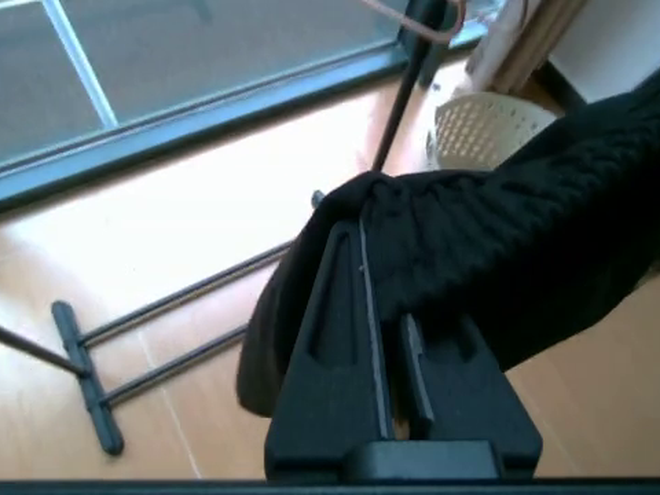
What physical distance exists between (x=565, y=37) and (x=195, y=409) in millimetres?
1667

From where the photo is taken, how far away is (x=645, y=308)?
1.386 m

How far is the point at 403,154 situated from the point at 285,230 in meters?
0.473

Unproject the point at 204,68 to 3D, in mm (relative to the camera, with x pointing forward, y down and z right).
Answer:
(1231, -490, -344)

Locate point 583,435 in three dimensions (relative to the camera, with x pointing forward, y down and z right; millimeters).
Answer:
(1189, 507, 683)

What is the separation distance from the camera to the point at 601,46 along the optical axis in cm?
145.4

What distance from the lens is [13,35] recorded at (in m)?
0.924

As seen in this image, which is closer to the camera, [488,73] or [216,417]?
[216,417]

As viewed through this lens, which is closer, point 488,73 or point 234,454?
point 234,454

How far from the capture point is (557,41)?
154.5 cm

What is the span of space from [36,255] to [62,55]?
0.505m

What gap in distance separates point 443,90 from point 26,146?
4.254 ft

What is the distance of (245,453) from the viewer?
3.522 feet

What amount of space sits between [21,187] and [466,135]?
1.232 metres

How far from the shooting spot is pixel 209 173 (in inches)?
52.37

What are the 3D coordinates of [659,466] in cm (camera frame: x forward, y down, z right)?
(117.4, 58.8, 88.2)

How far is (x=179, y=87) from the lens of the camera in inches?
48.89

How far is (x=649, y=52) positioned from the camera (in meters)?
1.344

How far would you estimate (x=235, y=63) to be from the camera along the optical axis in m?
1.272

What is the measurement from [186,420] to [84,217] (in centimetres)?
60.5
